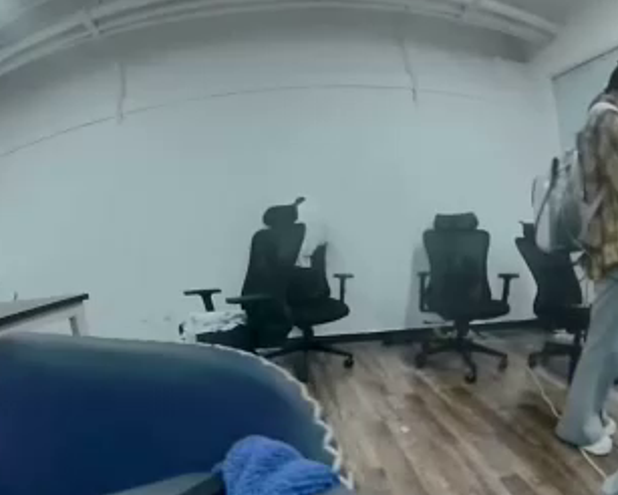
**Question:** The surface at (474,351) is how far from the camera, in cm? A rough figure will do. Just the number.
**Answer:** 205

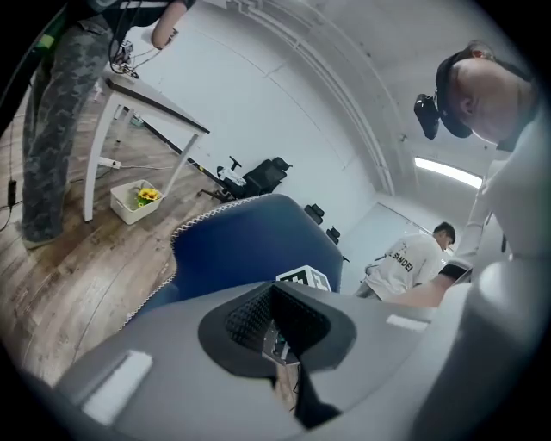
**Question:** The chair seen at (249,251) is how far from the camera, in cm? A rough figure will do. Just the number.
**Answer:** 26

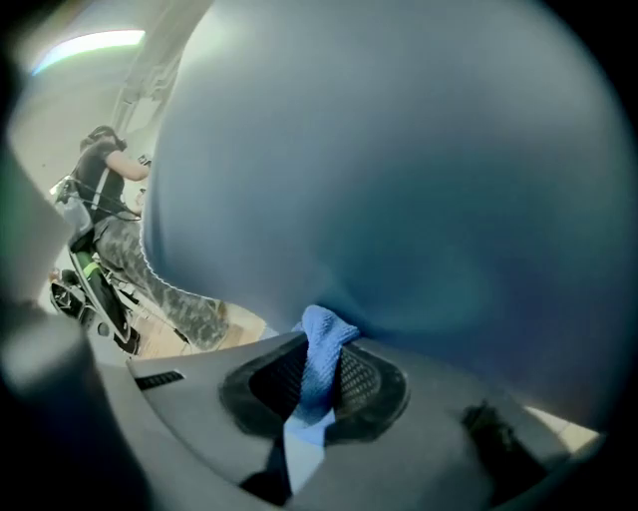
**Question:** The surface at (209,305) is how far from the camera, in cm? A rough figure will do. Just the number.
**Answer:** 82

